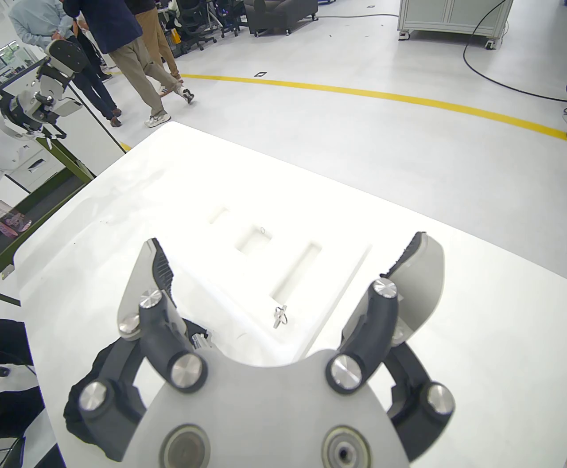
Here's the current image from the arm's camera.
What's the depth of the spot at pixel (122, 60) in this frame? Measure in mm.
It's about 1694 mm away.
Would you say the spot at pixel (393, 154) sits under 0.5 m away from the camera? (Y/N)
N
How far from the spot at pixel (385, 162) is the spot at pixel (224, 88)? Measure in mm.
About 2067 mm, straight-line.
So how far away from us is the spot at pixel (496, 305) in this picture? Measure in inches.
The depth is 9.1 in.
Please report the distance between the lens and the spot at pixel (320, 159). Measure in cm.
The camera is 136.3 cm from the spot at pixel (320, 159).
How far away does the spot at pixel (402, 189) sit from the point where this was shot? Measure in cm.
109.1 cm, roughly.
